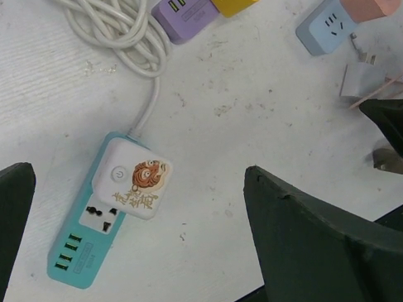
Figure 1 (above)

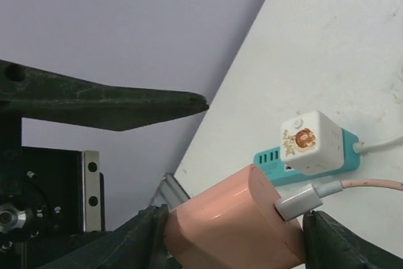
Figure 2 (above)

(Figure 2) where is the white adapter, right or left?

Right.

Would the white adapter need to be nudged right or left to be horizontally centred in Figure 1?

Right.

